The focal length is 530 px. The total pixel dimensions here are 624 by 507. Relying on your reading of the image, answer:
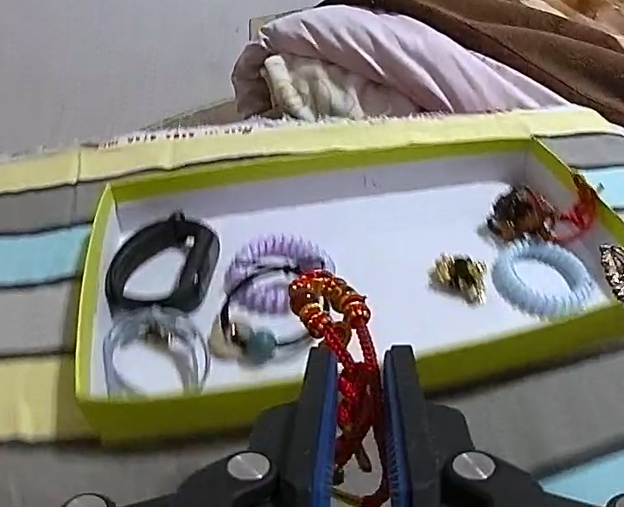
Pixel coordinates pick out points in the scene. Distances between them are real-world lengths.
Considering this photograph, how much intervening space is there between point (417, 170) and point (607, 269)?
0.190 m

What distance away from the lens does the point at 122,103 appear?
4.020 ft

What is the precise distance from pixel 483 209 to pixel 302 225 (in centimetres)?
11.5

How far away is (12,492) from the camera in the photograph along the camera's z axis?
179 millimetres

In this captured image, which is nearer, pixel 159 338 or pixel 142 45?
pixel 159 338

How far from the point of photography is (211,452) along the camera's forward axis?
0.662ft

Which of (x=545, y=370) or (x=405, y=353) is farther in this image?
(x=545, y=370)

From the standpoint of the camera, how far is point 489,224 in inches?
12.08

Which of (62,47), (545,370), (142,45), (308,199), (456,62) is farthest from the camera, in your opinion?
(142,45)

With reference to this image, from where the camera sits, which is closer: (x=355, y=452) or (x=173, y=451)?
(x=355, y=452)

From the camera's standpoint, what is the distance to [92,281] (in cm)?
23.9

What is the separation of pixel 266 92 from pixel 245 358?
0.550 meters

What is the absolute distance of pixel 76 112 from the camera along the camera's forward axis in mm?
1159

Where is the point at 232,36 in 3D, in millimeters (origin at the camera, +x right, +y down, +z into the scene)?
(-221, -572, 1324)

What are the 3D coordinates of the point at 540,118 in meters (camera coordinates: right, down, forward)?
(0.196, -0.116, 0.418)

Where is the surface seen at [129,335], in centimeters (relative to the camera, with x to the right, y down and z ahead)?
(-8.6, 3.9, 23.9)

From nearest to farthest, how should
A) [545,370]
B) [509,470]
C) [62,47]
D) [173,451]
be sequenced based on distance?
[509,470], [173,451], [545,370], [62,47]

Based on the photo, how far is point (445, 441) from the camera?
0.287 ft

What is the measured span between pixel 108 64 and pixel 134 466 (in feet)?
3.817

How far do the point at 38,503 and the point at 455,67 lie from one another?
21.73 inches

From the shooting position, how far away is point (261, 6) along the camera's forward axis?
132.6 cm

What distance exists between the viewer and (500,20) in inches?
25.25

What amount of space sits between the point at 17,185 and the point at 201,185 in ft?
0.534
